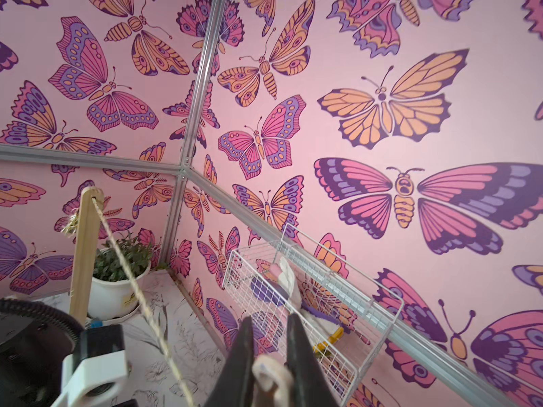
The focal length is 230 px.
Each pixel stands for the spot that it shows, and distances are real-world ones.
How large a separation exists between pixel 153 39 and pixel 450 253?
87.0cm

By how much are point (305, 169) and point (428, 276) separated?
0.310 metres

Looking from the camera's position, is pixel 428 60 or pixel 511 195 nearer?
pixel 511 195

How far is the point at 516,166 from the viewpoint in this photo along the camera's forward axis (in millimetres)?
325

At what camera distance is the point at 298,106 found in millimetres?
558

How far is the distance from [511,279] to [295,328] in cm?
42.0

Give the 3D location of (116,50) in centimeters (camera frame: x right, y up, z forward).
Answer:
(-42.1, 38.9, 61.0)

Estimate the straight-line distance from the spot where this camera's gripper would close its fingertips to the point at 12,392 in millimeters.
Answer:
292

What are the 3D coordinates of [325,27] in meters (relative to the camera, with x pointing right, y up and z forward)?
(0.121, 0.368, 0.507)

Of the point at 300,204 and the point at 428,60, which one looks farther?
the point at 300,204

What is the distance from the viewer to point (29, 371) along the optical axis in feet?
0.714

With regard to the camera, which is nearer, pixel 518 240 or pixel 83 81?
pixel 518 240

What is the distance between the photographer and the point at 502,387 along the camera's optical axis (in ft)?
1.110

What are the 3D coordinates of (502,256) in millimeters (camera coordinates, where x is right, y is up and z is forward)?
(335, -72, 337)

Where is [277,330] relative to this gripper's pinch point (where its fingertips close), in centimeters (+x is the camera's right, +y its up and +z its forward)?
(1.3, -22.5, 44.1)

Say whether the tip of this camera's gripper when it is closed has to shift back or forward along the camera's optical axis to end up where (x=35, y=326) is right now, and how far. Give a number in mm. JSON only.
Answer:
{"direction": "forward", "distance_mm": 123}

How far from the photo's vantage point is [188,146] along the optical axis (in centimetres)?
83.7

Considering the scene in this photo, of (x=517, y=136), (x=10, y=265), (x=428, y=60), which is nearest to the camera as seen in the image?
(x=517, y=136)

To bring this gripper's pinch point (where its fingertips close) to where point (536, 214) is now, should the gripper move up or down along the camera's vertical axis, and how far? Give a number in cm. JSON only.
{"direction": "up", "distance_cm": 3.6}

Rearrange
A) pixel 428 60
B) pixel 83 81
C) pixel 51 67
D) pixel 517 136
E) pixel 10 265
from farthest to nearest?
pixel 10 265 → pixel 83 81 → pixel 51 67 → pixel 428 60 → pixel 517 136

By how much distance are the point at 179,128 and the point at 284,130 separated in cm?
43.0

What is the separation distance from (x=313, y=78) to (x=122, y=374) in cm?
57.1

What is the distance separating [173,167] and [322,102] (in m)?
0.573

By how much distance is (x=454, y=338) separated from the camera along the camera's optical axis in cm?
37.3

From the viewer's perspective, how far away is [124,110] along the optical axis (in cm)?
67.2

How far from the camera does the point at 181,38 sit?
27.72 inches

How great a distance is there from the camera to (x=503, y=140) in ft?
1.090
